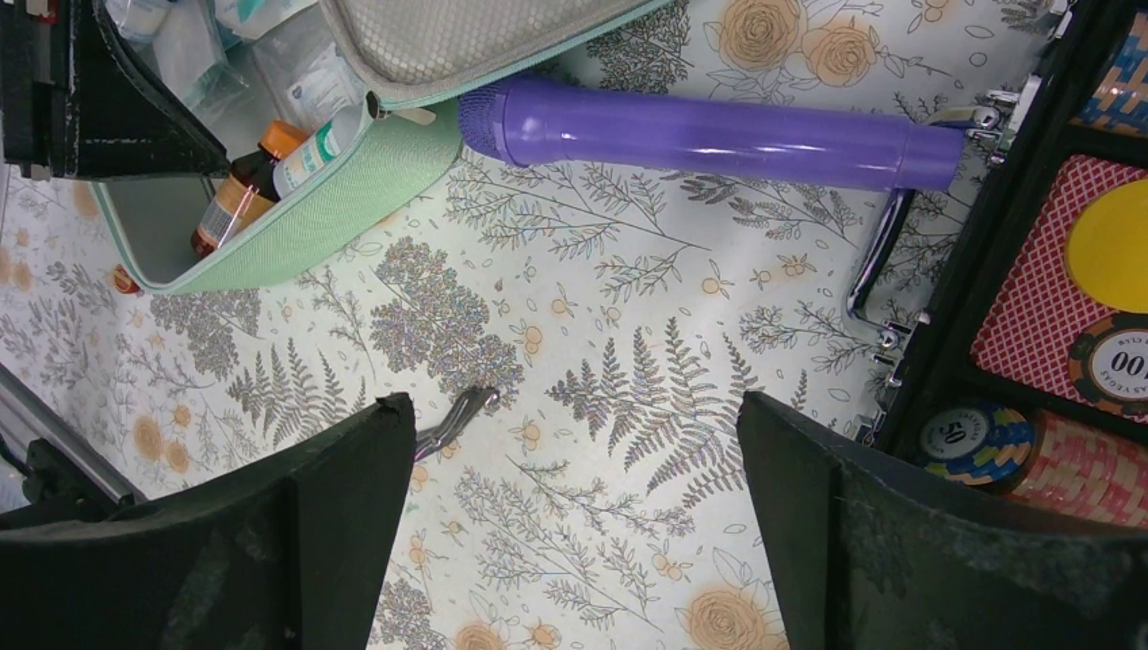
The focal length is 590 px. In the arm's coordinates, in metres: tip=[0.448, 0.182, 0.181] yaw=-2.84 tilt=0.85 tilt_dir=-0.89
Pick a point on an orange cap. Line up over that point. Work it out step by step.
Orange cap: at (284, 136)
Spot straight below the gripper: (709, 335)
Offset right in the picture ≈ -0.259 m
Offset up in the picture ≈ 0.120 m
Picture right, in the arm's axes = (cos(yaw), sin(yaw)) = (cos(-2.84), sin(-2.84)) = (-0.955, -0.297)
Picture up, in the arm's axes = (-sin(yaw), cos(yaw)) = (0.297, -0.955)
Move = offset right × picture right + offset up × picture up = -0.259 × (-0.955, -0.297) + 0.120 × (0.297, -0.955) = (0.283, -0.038) m
Goal = tip + move = (0.448, 0.182) + (0.283, -0.038) = (0.731, 0.144) m
Distance to move = √(0.283² + (-0.038)²) = 0.286 m
Lined up before moving (within 0.02 m)? 0.286 ≥ 0.02, so no
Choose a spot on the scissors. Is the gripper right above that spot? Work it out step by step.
Scissors: at (475, 398)
Spot straight below the gripper: (709, 335)
Offset right in the picture ≈ -0.145 m
Offset up in the picture ≈ -0.046 m
Picture right, in the arm's axes = (cos(yaw), sin(yaw)) = (cos(-2.84), sin(-2.84)) = (-0.955, -0.297)
Picture up, in the arm's axes = (-sin(yaw), cos(yaw)) = (0.297, -0.955)
Move = offset right × picture right + offset up × picture up = -0.145 × (-0.955, -0.297) + (-0.046) × (0.297, -0.955) = (0.125, 0.087) m
Goal = tip + move = (0.448, 0.182) + (0.125, 0.087) = (0.573, 0.269) m
Distance to move = √(0.125² + 0.087²) = 0.152 m
Lined up (within 0.02 m)? 0.152 ≥ 0.02, so no
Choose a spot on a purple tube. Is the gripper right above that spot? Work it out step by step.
Purple tube: at (547, 122)
Spot straight below the gripper: (709, 335)
Offset right in the picture ≈ -0.071 m
Offset up in the picture ≈ 0.107 m
Picture right, in the arm's axes = (cos(yaw), sin(yaw)) = (cos(-2.84), sin(-2.84)) = (-0.955, -0.297)
Picture up, in the arm's axes = (-sin(yaw), cos(yaw)) = (0.297, -0.955)
Move = offset right × picture right + offset up × picture up = -0.071 × (-0.955, -0.297) + 0.107 × (0.297, -0.955) = (0.100, -0.081) m
Goal = tip + move = (0.448, 0.182) + (0.100, -0.081) = (0.548, 0.101) m
Distance to move = √(0.100² + (-0.081)²) = 0.129 m
Lined up (within 0.02 m)? 0.129 ≥ 0.02, so no
